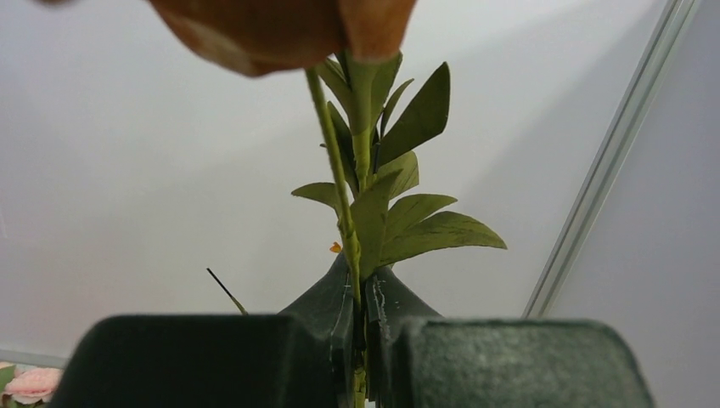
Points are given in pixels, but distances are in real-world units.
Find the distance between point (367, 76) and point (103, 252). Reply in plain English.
Best guess: 70.9 cm.
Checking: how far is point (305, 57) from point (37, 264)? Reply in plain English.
About 80.2 cm, straight-line.
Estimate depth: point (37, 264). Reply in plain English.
Its depth is about 63.1 cm.
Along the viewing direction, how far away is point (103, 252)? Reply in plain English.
63.1 cm or so.
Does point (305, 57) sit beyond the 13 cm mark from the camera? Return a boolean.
false
